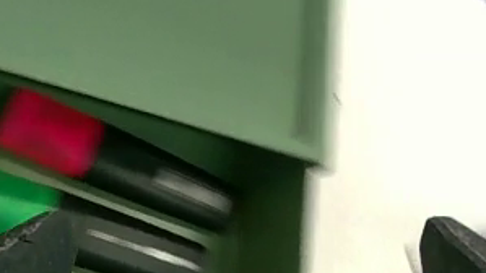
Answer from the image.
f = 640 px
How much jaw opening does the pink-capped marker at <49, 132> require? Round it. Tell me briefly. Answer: Best guess: 1 inch.
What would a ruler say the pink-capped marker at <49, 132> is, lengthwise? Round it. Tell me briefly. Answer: Approximately 4 inches.
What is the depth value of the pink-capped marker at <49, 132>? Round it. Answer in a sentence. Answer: That's 10 inches.
